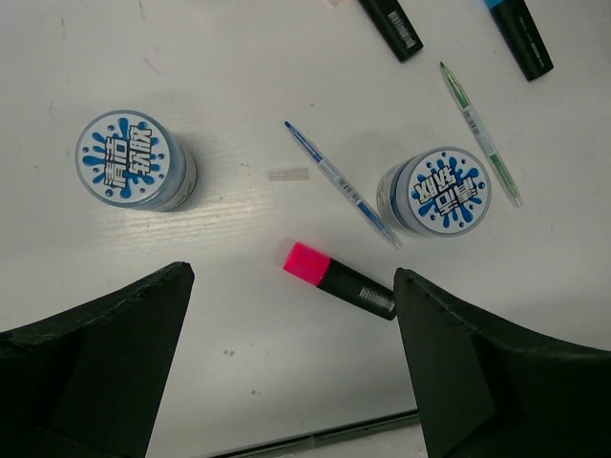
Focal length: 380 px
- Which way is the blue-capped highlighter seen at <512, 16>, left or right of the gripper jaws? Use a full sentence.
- The blue-capped highlighter seen at <512, 16> is positioned to the gripper's right.
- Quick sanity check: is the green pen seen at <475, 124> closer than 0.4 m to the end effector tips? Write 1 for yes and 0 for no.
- 1
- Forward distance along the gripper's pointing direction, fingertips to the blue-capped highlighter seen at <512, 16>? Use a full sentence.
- Along the tool axis, the blue-capped highlighter seen at <512, 16> sits beyond the tool tip by 10.5 in.
